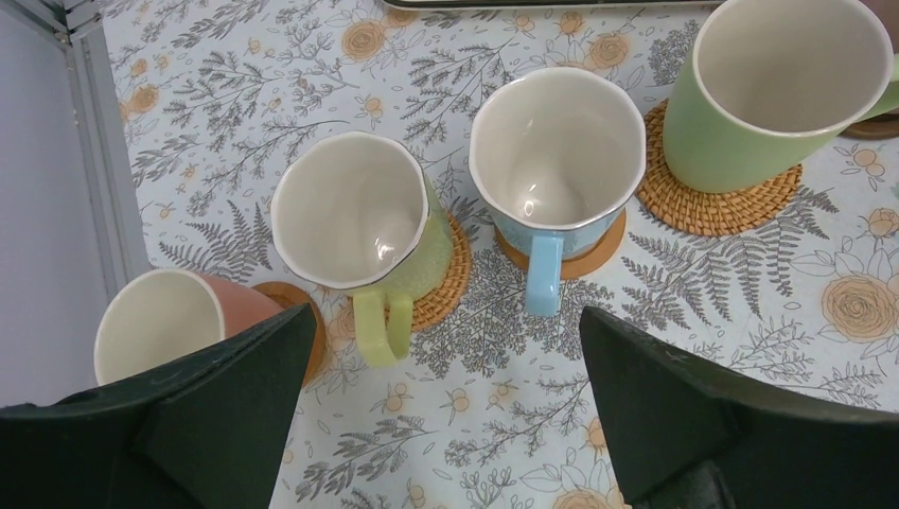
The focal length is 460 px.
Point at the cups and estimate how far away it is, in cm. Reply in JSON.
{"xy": [557, 159], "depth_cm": 29.4}
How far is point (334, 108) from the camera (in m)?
0.384
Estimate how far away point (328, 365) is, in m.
0.336
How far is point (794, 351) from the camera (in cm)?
27.7
